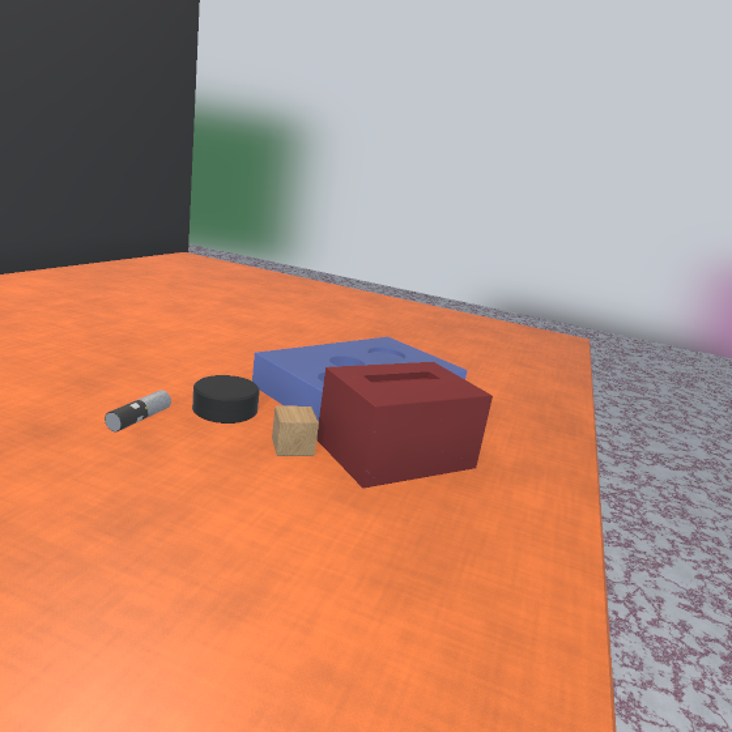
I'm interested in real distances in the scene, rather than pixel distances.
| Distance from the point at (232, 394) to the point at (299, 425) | 0.07 meters |
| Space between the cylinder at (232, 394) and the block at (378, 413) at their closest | 0.05 meters |
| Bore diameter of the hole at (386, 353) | 0.04 meters |
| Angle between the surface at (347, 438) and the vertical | 0 degrees |
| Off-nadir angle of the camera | 71 degrees |
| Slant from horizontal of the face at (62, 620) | 0 degrees |
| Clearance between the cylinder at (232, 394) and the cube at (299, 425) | 0.03 meters |
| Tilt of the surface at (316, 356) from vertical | 90 degrees |
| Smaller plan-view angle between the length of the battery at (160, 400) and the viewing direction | 18 degrees |
